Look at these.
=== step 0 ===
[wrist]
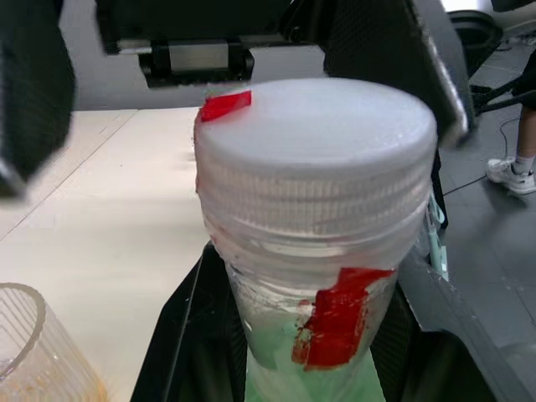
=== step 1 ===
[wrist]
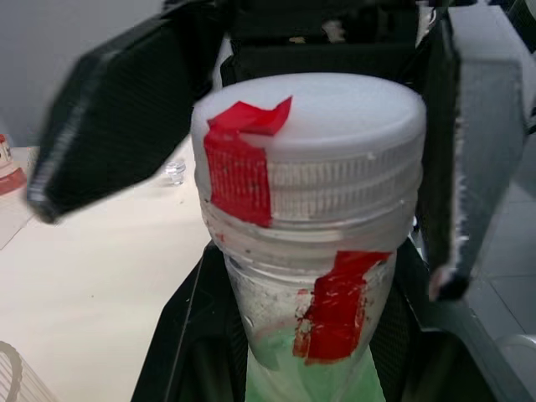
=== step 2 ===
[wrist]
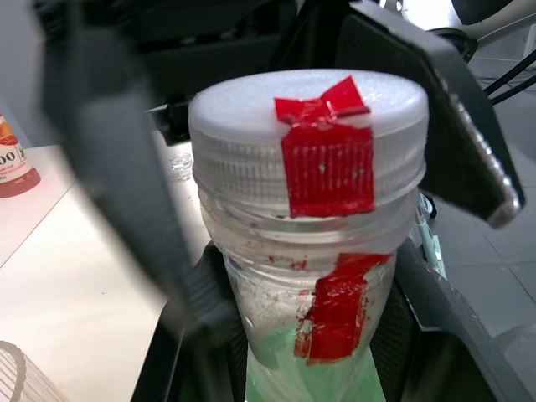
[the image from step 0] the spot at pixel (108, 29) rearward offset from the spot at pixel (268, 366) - 25 millimetres
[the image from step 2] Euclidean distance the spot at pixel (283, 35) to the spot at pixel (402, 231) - 62 millimetres
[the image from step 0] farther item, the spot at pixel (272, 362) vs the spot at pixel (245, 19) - The spot at pixel (245, 19)
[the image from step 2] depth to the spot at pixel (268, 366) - 68 millimetres
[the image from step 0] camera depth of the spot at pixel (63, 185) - 409 millimetres
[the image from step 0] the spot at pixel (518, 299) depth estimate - 1016 millimetres
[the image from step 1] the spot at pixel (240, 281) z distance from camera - 60 millimetres
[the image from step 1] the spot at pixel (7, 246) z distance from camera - 359 millimetres
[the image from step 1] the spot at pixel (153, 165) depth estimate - 73 millimetres
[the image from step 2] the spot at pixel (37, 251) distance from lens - 359 millimetres
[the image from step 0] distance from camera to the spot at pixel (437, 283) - 62 millimetres
